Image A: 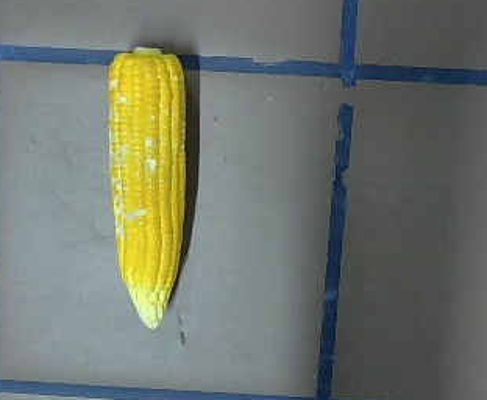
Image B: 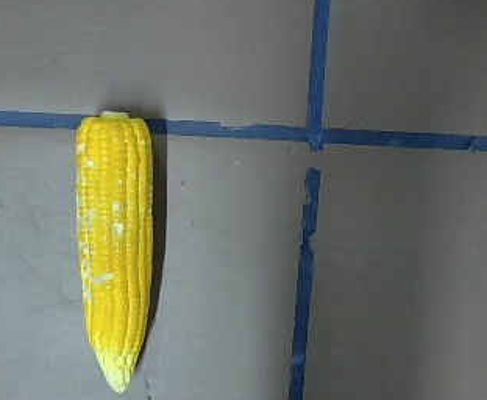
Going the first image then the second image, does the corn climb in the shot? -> no
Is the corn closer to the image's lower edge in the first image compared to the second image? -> no
